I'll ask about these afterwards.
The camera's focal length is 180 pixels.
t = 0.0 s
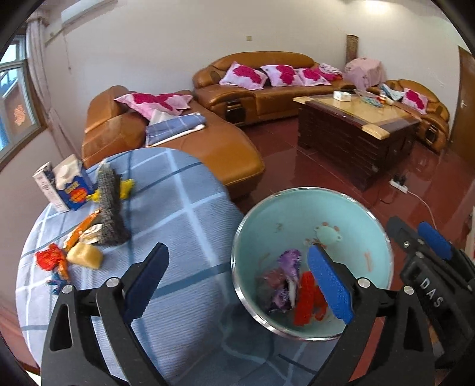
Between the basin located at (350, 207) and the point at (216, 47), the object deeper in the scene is the point at (216, 47).
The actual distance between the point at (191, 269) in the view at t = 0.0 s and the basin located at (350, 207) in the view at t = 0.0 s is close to 10 inches.
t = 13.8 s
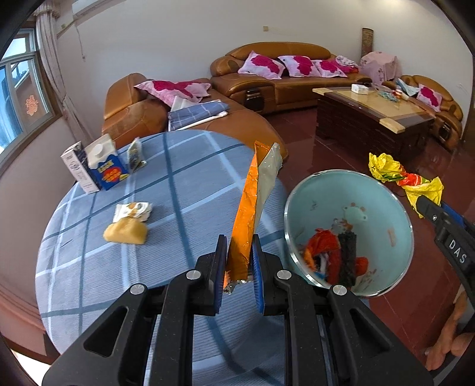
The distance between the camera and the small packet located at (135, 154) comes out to 16 inches.
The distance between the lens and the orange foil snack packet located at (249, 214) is 5 inches.
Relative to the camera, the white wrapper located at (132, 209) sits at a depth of 11 inches.
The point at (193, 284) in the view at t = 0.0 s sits 7 inches from the camera.
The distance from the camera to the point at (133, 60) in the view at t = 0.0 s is 62 inches.
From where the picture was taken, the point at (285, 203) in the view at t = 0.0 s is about 11 inches away.
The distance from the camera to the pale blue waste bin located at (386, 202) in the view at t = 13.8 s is 10 inches.
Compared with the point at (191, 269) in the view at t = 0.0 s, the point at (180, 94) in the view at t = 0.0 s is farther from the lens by 63 inches.
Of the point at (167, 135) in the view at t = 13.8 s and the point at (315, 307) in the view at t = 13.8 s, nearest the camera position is the point at (315, 307) in the view at t = 13.8 s.
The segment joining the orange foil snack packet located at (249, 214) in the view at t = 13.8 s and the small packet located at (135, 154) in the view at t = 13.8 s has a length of 16 inches.
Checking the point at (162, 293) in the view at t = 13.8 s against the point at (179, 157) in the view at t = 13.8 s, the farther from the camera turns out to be the point at (179, 157) in the view at t = 13.8 s.
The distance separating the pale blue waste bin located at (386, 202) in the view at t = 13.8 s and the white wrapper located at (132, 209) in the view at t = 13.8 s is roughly 17 inches.
